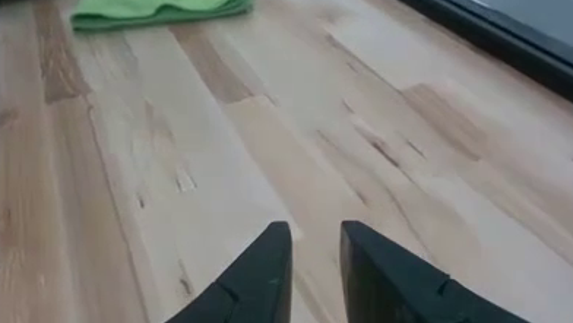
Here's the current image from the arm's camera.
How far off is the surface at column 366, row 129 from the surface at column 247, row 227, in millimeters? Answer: 119 mm
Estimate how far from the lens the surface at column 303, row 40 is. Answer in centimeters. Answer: 45.1 cm
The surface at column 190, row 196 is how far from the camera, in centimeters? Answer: 31.0 cm
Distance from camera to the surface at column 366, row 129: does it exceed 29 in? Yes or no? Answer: no
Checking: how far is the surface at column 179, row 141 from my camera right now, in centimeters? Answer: 35.4 cm
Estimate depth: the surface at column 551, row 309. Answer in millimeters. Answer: 237 mm
